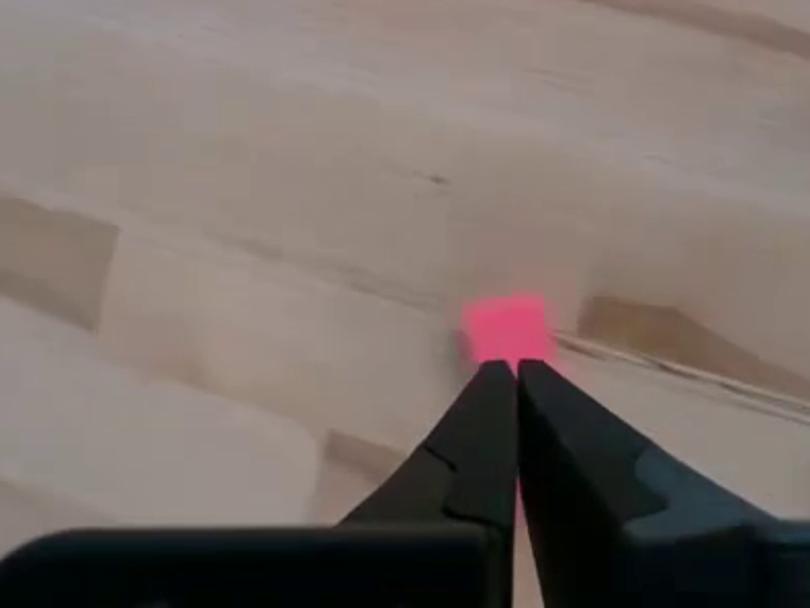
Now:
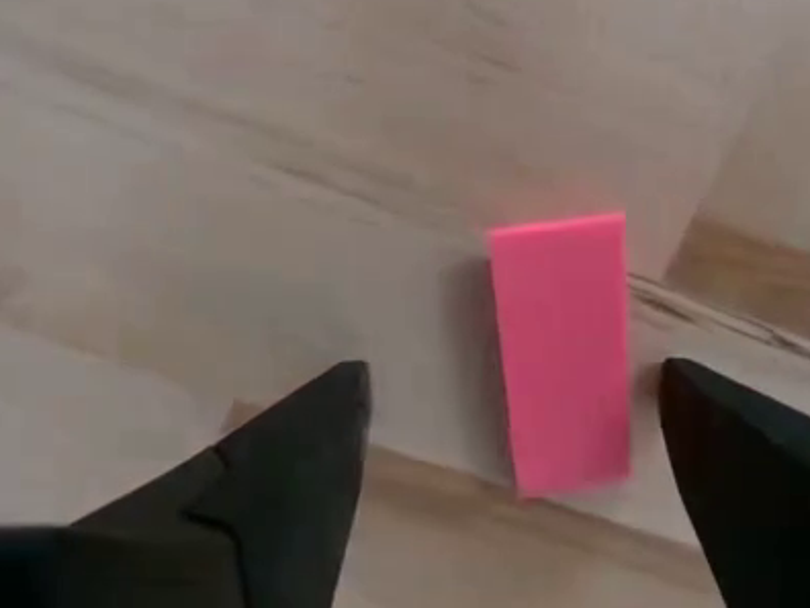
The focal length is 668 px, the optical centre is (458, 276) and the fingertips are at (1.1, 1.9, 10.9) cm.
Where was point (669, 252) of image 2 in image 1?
[576, 317]
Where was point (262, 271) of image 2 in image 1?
[340, 347]
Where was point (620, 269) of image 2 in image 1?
[545, 329]
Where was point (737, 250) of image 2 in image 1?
[619, 311]
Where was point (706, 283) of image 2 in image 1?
[604, 333]
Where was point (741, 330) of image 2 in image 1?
[634, 362]
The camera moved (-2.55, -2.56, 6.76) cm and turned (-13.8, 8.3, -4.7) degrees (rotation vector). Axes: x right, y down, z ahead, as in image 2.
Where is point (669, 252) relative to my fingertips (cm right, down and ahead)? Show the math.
In image 1: (576, 317)
Lens distortion: small
Corrected for the turn = (576, 317) rotated by (13.8, -8.3, 4.7) degrees = (481, 161)
Parallax in x = 481 - 669 = -188 px
Pixels from centre = 481 - 458 = 23 px
Depth = (focal length * move right - pixels from centre * move ahead) / parallax = (668 * (-2.55) - 23 * 6.76) / (-188) = (-1703.4 - 155.48) / (-188) = -1858.88 / (-188) = 9.9 cm
Right of the camera = (x - centre x) * depth / focal length = (669 - 458) * 9.9 / 668 = 3.1 cm
Down from the camera = (y - centre y) * depth / focal length = (252 - 276) * 9.9 / 668 = -0.4 cm
Offset = (right, down, depth) - fingertips = (3.1, -0.4, 9.9) - (1.1, 1.9, 10.9) = (2.0, -2.3, -1.0) cm
Would closing now pinch that exact spot? no
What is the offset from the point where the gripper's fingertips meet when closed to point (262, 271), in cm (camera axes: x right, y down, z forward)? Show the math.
In image 1: (340, 347)
Lens distortion: small
Corrected for the turn = (340, 347) rotated by (13.8, -8.3, 4.7) degrees = (237, 170)
Parallax in y = 170 - 271 = -101 px
Pixels from centre = 170 - 276 = -106 px
Depth = (focal length * move down - pixels from centre * move ahead) / parallax = (668 * (-2.56) - (-106) * 6.76) / (-101) = (-1710.08 - (-716.56)) / (-101) = -993.52 / (-101) = 9.8 cm
Right of the camera = (x - centre x) * depth / focal length = (262 - 458) * 9.8 / 668 = -2.9 cm
Down from the camera = (y - centre y) * depth / focal length = (271 - 276) * 9.8 / 668 = -0.1 cm
Offset = (right, down, depth) - fingertips = (-2.9, -0.1, 9.8) - (1.1, 1.9, 10.9) = (-4.0, -2.0, -1.1) cm
Would closing now pinch that exact spot? no
